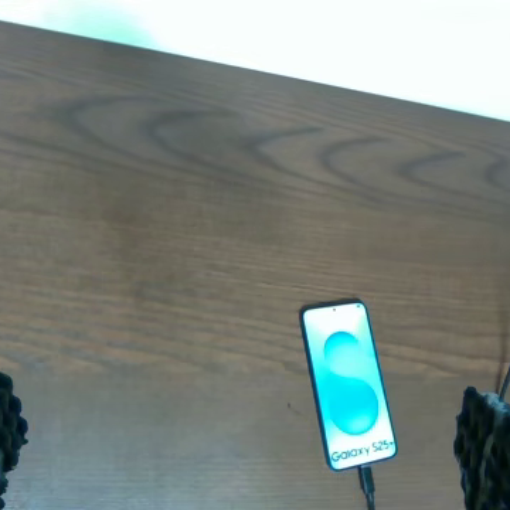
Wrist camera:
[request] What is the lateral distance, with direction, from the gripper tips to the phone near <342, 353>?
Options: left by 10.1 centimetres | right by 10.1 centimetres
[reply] right by 10.1 centimetres
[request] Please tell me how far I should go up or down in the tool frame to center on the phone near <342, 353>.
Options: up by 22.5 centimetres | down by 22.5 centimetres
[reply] down by 22.5 centimetres
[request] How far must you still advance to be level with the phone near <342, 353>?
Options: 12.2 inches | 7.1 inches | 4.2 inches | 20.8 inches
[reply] 12.2 inches
